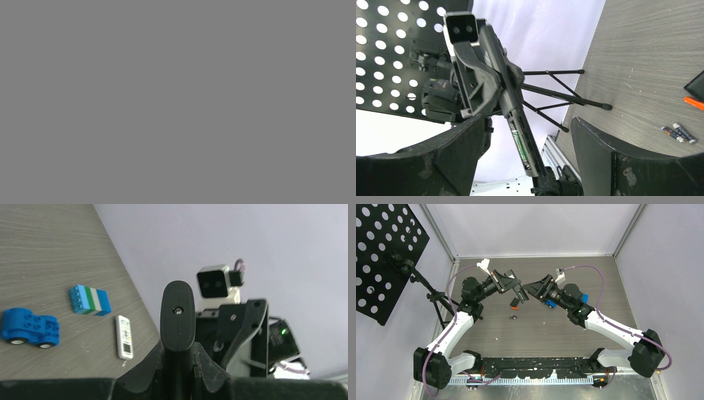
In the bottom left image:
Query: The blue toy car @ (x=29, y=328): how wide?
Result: 5.4 cm.
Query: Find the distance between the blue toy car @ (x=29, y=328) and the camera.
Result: 35.3 cm.
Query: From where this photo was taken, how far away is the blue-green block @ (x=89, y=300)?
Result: 52.0 cm.
